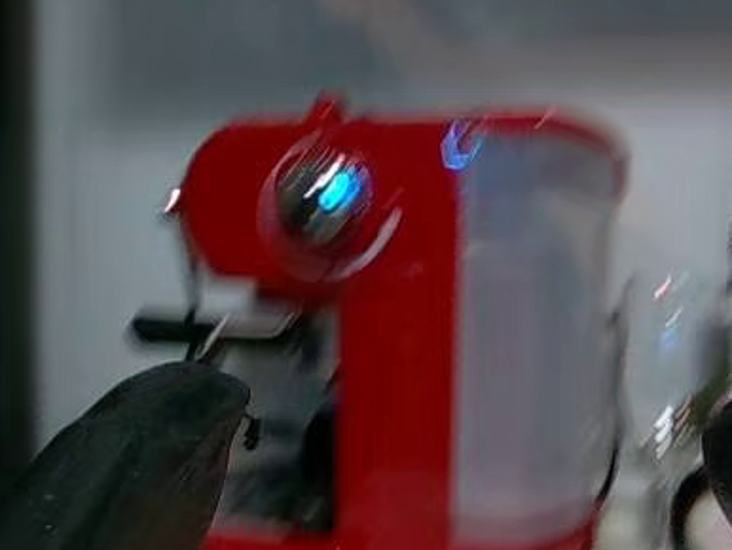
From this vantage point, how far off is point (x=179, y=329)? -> around 542 mm
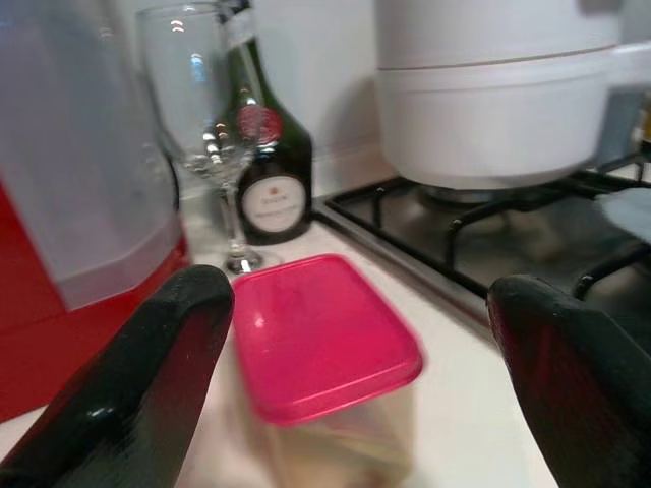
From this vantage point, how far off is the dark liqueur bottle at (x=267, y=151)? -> around 347 mm
